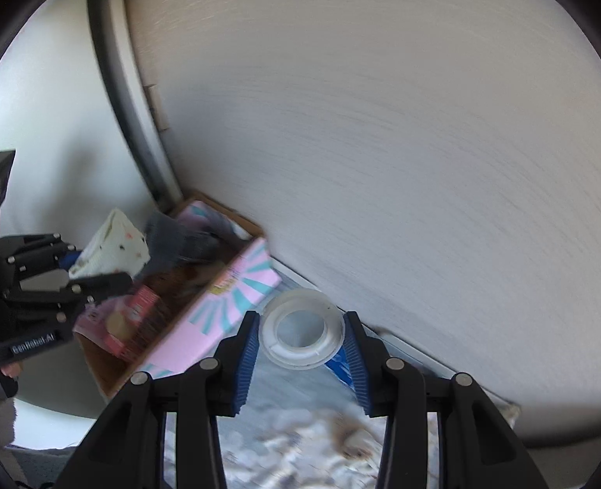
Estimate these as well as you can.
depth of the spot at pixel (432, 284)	18.8 centimetres.
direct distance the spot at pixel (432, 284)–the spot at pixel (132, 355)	34.7 centimetres.
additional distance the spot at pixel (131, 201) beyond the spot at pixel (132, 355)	8.2 centimetres.
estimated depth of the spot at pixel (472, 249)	14.3 centimetres.
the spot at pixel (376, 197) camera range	17.6 centimetres.
